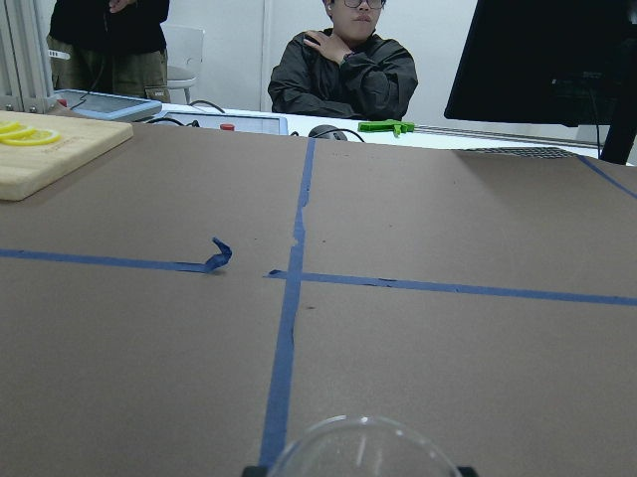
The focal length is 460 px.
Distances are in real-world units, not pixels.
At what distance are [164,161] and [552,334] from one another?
0.42 meters

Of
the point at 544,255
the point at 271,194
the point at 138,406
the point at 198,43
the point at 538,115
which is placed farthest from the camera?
the point at 198,43

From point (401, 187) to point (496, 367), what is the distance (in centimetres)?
29.2

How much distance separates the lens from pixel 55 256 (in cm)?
31.4

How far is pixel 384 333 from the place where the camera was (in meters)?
0.27

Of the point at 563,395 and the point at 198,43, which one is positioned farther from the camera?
the point at 198,43

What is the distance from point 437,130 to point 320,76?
16.45 inches

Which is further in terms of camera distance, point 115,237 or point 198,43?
point 198,43

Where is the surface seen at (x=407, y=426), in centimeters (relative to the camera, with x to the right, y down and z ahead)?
(4.0, 8.6, 20.9)

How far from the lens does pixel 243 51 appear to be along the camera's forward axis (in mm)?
2416

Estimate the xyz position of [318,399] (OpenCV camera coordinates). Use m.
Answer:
(0.000, 0.078, 0.219)

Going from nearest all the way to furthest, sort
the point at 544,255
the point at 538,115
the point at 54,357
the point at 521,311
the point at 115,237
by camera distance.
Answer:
the point at 54,357, the point at 521,311, the point at 115,237, the point at 544,255, the point at 538,115

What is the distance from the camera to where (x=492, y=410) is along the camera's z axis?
0.22 meters

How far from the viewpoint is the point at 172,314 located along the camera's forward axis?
0.27 metres

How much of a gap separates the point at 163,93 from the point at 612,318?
1709 mm

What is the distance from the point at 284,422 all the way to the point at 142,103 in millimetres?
1092

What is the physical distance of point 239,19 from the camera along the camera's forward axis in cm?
235.2

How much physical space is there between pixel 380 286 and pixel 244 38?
7.772ft

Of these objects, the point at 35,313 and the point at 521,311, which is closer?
the point at 35,313

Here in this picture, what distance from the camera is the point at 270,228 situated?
0.39 metres

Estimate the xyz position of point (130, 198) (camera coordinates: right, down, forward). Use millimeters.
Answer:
(-171, -35, 416)

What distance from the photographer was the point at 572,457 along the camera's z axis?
0.20m

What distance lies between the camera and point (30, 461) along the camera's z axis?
0.18m
